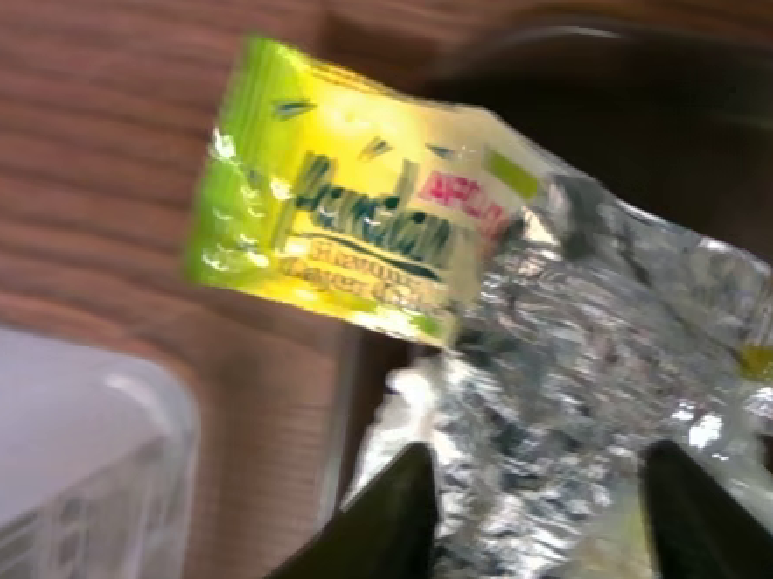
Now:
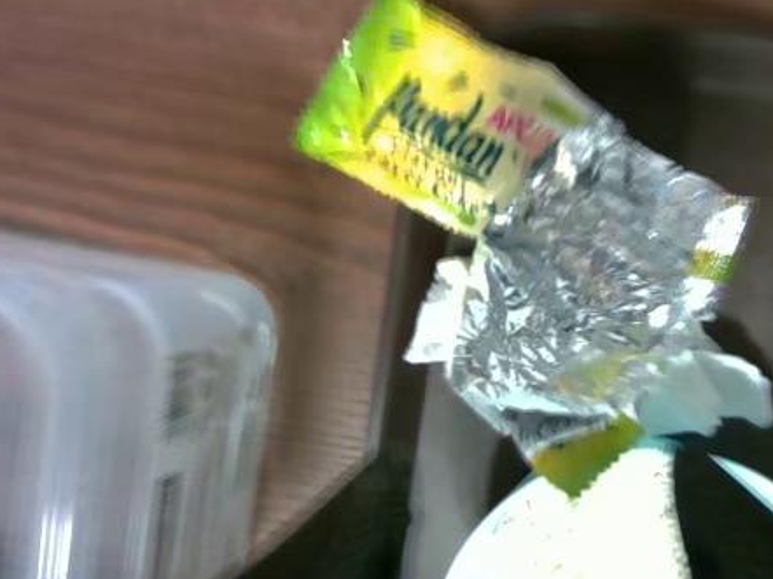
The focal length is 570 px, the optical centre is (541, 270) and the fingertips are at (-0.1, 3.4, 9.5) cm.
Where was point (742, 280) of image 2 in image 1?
out of view
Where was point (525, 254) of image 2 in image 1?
[511, 361]
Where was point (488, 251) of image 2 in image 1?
[461, 367]
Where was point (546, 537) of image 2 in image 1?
out of view
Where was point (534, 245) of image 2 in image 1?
[521, 345]
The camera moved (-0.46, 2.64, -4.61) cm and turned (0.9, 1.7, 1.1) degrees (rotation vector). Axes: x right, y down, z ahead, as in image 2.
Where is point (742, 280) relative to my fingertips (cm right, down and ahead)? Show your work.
Same point in image 1: out of view, so can't triangulate
Depth by eye ≈ 19.2 cm
Right of the camera = (x - centre x) × depth / focal length = (742 - 541) × 19.2 / 570 = 6.8 cm
Down from the camera = (y - centre y) × depth / focal length = (280 - 270) × 19.2 / 570 = 0.3 cm
Offset = (right, down, depth) - fingertips = (6.8, 0.3, 19.2) - (-0.1, 3.4, 9.5) = (6.9, -3.1, 9.7) cm
If I closed now, would that point be between the fingertips? no
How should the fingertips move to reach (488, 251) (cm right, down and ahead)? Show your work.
Same point in image 1: (461, 367)
Lens distortion: small
Without the rotation = (461, 367) rotated by (-0.9, -1.7, -1.1) degrees = (445, 378)
Shift in y = 378 - 251 = 127 px
Pixels from centre = 378 - 270 = 108 px
Depth = (focal length × move down - pixels from centre × move ahead) / shift = (570 × 2.64 - 108 × (-4.61)) / 127 = (1504.8 - (-497.88)) / 127 = 2002.68 / 127 = 15.8 cm
Right of the camera = (x - centre x) × depth / focal length = (488 - 541) × 15.8 / 570 = -1.5 cm
Down from the camera = (y - centre y) × depth / focal length = (251 - 270) × 15.8 / 570 = -0.5 cm
Offset = (right, down, depth) - fingertips = (-1.5, -0.5, 15.8) - (-0.1, 3.4, 9.5) = (-1.4, -3.9, 6.3) cm
If I closed now, would that point be between the fingertips? no
